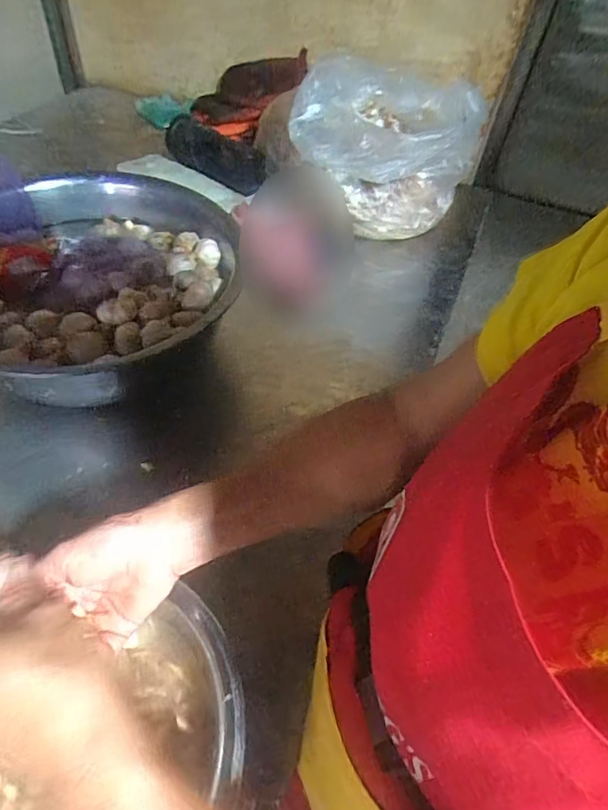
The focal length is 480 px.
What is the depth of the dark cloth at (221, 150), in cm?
111.0
